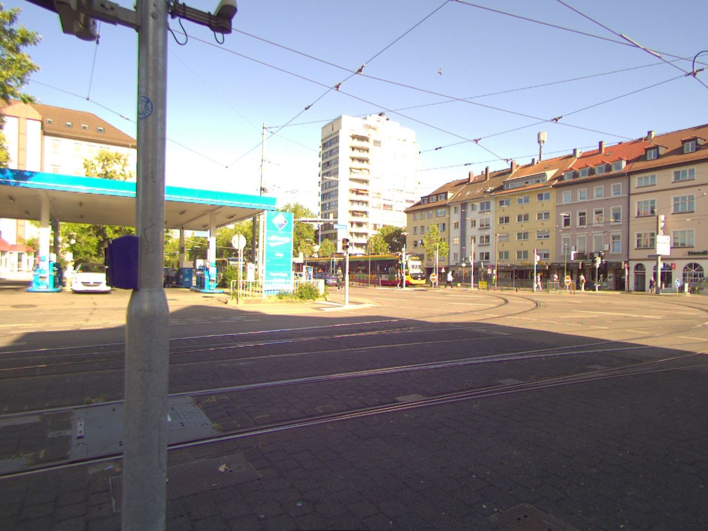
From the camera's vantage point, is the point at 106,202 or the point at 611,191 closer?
the point at 106,202

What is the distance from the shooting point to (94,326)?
34.1 ft

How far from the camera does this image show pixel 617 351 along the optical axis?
795 cm

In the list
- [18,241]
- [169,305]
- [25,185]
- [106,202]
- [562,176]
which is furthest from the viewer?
[562,176]

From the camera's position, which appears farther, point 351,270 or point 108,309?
point 351,270

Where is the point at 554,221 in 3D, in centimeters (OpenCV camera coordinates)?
(2902, -615, 6442)

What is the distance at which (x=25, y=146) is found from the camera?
47343 millimetres

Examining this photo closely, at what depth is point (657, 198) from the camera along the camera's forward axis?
5334 cm

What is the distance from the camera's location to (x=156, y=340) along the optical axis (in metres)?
7.88

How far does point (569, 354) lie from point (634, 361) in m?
0.90

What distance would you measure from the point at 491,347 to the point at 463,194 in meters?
74.5

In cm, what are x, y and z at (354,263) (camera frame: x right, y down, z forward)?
(0, -23, 5219)

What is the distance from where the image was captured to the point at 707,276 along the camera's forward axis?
48.9 metres

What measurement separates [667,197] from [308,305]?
5306 centimetres

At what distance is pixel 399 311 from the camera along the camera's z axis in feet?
48.0

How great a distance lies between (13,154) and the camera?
46.6 m

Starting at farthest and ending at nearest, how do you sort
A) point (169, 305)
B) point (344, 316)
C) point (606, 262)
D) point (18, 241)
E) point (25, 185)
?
point (606, 262) > point (18, 241) > point (25, 185) > point (169, 305) > point (344, 316)

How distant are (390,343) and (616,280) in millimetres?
59678

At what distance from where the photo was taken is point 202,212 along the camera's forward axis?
2668 centimetres

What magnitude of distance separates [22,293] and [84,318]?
7.84 metres

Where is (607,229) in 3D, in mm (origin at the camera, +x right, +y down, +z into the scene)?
(32978, -4431, 58211)

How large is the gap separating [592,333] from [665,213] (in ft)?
175

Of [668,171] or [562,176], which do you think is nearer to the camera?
[668,171]
